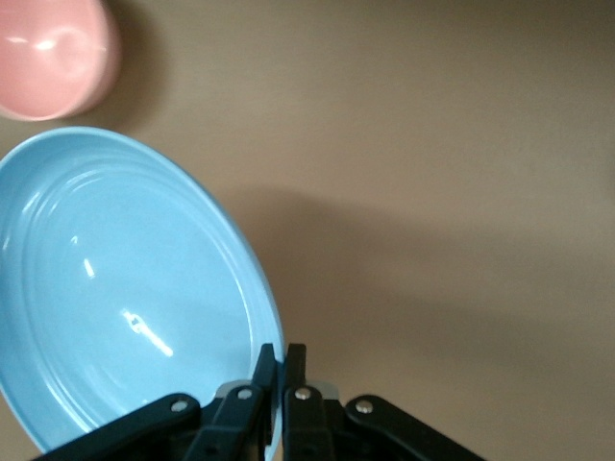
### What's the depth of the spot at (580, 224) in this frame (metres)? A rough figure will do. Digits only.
0.33

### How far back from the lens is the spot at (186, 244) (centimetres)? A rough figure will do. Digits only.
17

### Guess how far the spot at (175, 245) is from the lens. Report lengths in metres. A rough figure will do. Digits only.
0.17

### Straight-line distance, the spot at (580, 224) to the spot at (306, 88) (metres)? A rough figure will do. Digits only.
0.28

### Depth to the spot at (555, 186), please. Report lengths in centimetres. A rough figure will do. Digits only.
33

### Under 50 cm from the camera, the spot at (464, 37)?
yes

